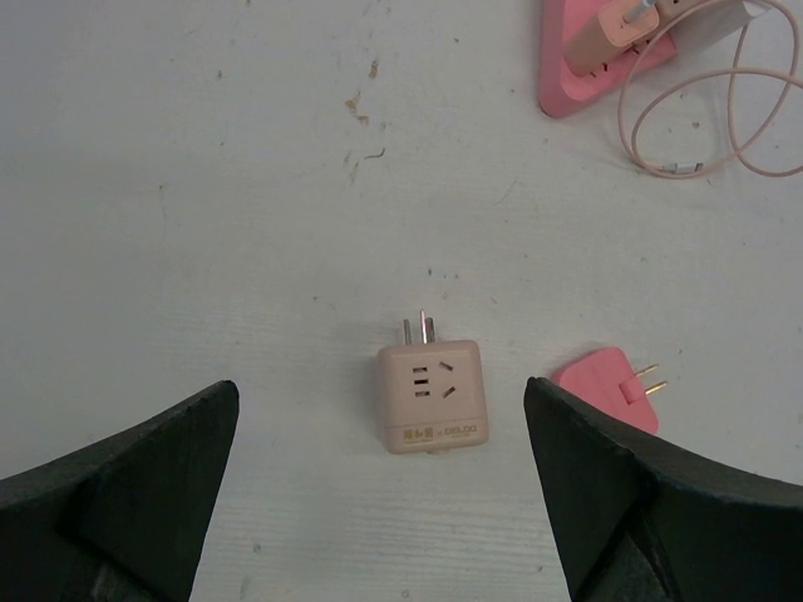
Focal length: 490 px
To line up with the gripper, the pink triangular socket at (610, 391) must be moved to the left in this image.
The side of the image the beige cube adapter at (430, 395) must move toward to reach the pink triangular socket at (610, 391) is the right.
